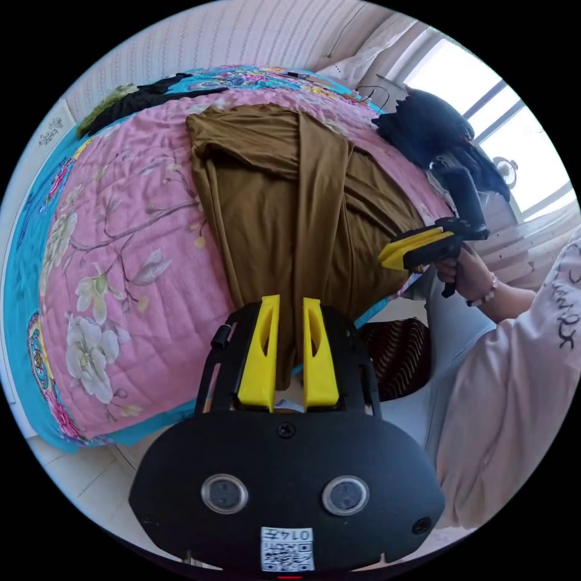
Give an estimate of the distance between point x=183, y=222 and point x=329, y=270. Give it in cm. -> 23.0 cm
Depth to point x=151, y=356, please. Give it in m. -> 0.161 m
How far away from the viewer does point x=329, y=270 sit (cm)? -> 25.6 cm
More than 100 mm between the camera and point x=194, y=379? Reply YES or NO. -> YES
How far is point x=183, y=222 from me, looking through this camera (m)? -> 0.202 m
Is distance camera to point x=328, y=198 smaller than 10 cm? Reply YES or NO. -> NO
